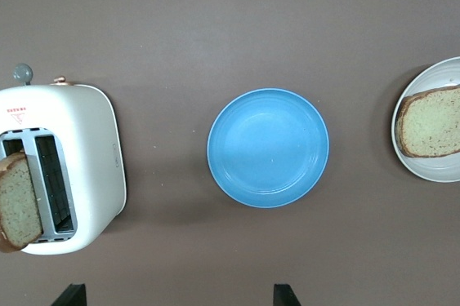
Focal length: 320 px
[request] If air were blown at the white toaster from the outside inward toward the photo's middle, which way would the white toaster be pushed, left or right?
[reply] Right.
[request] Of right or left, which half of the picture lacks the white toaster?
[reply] Right.
